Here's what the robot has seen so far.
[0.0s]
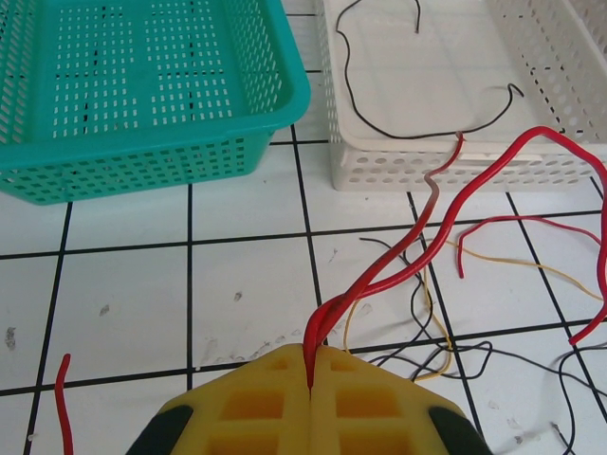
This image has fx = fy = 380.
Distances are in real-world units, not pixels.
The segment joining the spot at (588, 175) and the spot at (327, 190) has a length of 235 millimeters.
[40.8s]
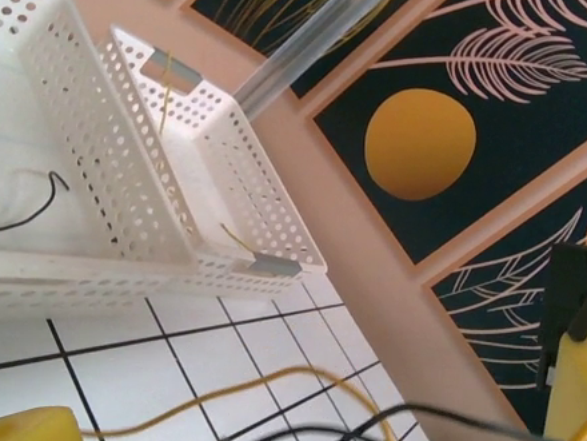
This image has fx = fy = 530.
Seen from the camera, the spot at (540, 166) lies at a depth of 742 millimeters.
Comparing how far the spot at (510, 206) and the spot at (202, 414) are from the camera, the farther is the spot at (510, 206).
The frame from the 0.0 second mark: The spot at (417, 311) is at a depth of 299 millimeters.
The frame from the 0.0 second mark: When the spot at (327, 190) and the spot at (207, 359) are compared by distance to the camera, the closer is the spot at (207, 359).
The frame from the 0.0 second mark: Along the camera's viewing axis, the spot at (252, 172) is 346 millimeters out.
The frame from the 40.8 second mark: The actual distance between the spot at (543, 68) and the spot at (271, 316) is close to 528 millimeters.
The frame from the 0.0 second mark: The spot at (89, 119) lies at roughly 352 millimeters from the camera.
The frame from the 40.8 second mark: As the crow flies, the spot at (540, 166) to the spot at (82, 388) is 658 millimeters.
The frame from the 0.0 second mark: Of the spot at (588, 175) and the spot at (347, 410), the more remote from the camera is the spot at (588, 175).
